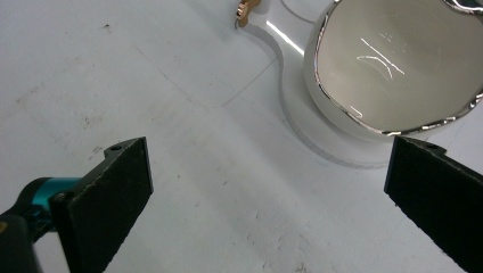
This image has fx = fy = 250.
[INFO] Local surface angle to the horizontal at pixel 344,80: 8 deg
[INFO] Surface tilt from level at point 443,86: 64 deg
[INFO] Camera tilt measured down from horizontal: 73 deg
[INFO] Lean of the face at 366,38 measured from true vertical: 18 deg
